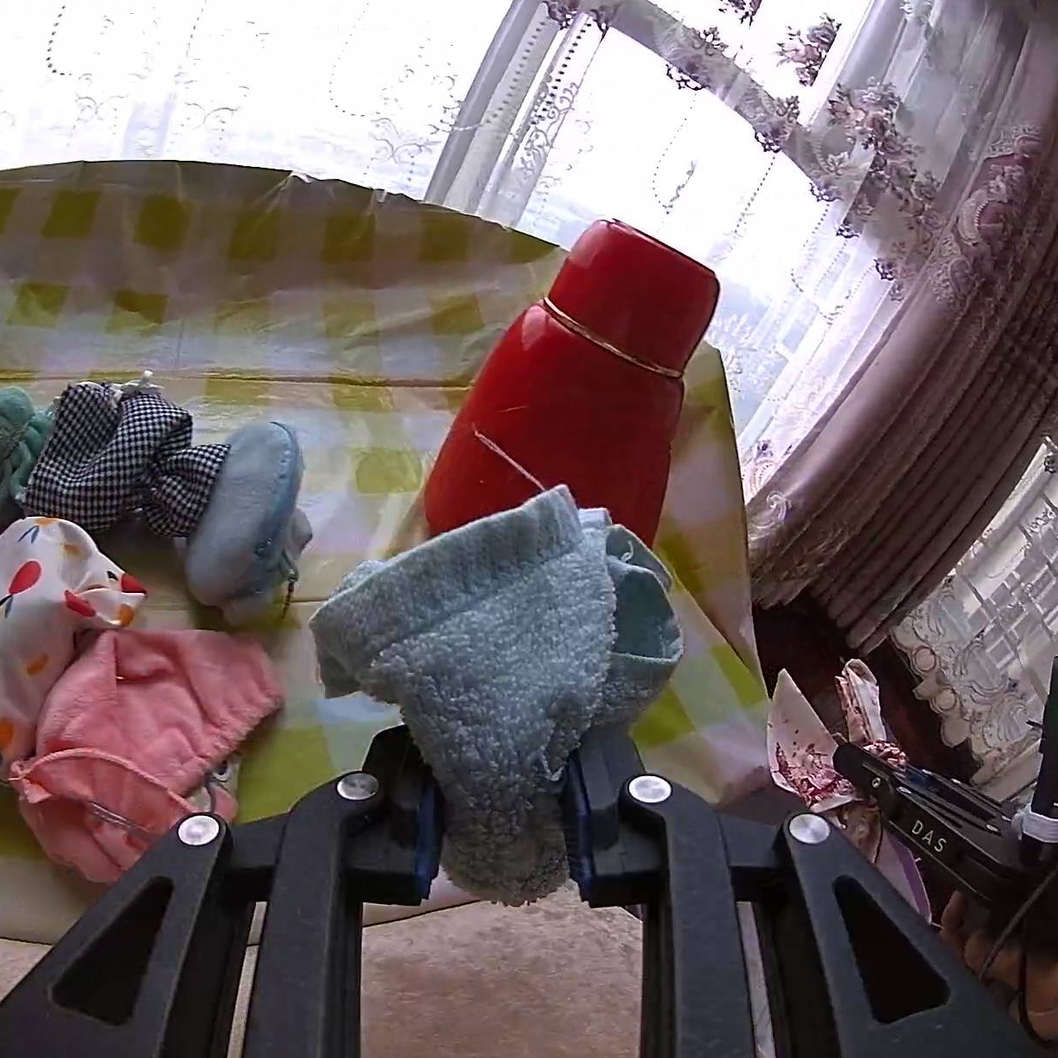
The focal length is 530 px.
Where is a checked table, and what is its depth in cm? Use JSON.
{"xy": [353, 471], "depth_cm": 37.8}
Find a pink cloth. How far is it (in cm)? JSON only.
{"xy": [146, 730], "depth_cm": 17.2}
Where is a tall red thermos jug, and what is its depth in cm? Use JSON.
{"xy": [578, 402], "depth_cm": 26.7}
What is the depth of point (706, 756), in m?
0.302
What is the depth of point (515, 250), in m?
0.573
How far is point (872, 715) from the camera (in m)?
0.233
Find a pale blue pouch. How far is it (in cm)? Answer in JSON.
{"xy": [250, 514], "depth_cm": 23.1}
